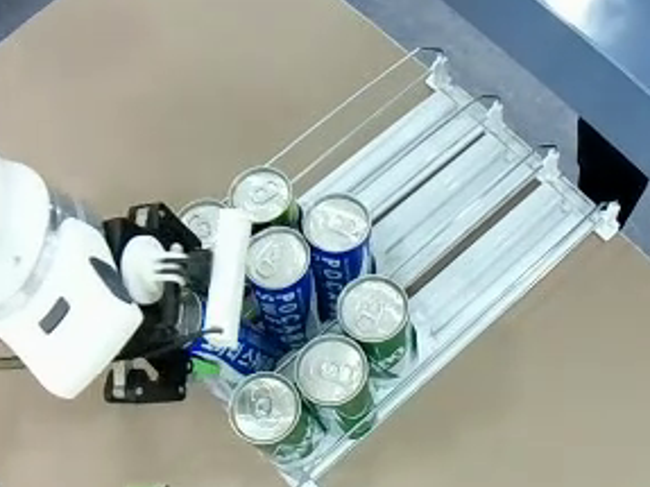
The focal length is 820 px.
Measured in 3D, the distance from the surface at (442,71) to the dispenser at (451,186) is 12.6 cm.
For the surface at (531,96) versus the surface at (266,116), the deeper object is the surface at (531,96).
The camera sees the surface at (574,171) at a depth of 172.9 cm.
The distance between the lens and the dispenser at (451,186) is 76.1 cm.
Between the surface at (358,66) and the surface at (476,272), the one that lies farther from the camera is the surface at (358,66).
